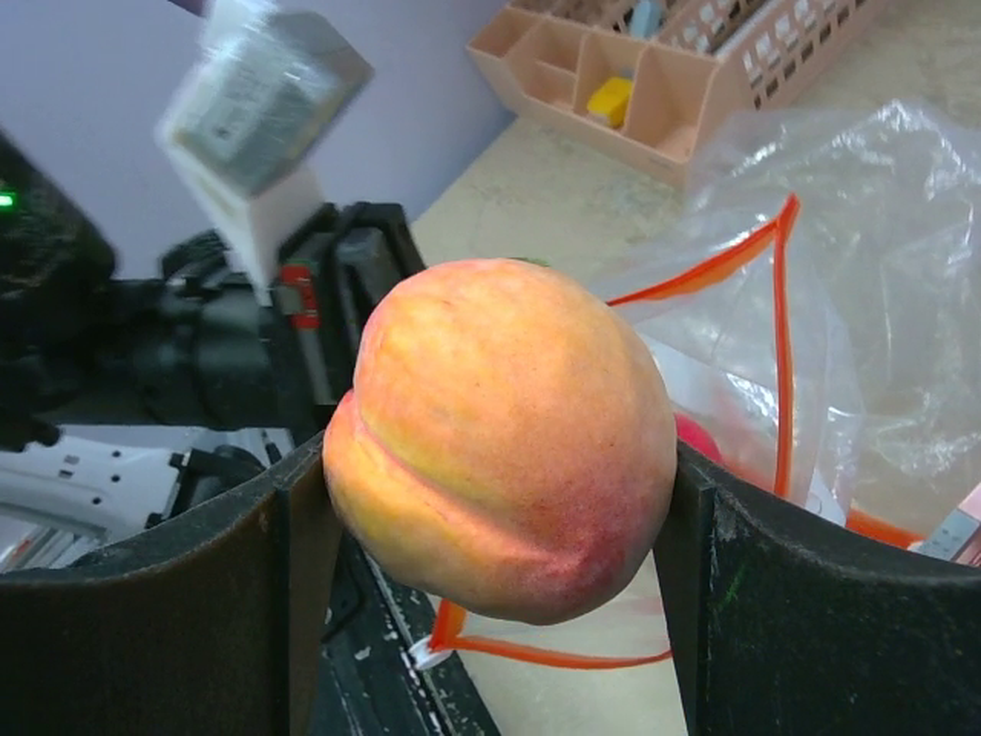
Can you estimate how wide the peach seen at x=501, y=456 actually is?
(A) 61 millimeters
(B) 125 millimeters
(A)
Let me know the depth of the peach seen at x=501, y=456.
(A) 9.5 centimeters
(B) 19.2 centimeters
(A)
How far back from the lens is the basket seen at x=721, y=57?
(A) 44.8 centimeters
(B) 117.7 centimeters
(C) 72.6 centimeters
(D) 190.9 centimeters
(A)
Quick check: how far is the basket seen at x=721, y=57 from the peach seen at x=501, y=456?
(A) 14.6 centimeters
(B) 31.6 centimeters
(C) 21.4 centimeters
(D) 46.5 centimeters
(D)
